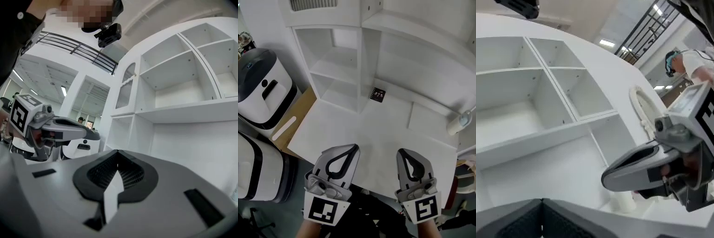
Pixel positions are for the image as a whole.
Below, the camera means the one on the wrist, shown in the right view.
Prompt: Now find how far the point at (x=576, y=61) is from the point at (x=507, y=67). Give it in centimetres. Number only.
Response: 47.4

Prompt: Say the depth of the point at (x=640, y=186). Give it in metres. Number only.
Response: 0.160

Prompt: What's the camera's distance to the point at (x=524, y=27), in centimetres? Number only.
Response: 119.7

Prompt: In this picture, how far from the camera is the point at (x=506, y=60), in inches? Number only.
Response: 26.2

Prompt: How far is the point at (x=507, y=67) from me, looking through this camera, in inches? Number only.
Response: 28.3

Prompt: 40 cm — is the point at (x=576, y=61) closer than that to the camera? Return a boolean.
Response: False

